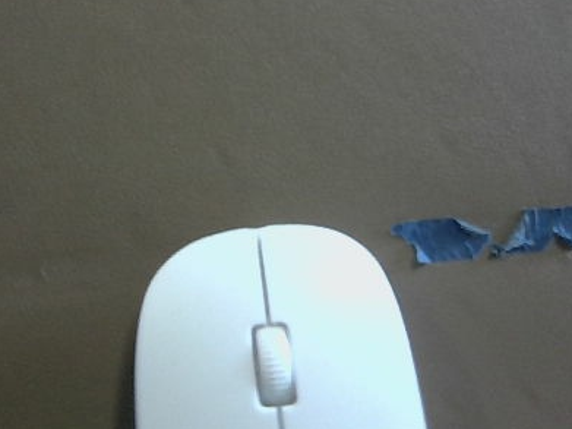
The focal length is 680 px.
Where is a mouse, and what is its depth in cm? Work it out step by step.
Location: (274, 369)
Opposite edges: (135, 353), (410, 353)
Size in pixels = 410 − 135 = 275 px
True size ≈ 5.6 cm
Depth = focal length × true size ÷ size in pixels = 680 × 5.6 ÷ 275 = 13.8 cm
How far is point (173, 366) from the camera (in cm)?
13.6
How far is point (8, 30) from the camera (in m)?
0.162
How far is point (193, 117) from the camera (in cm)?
16.0
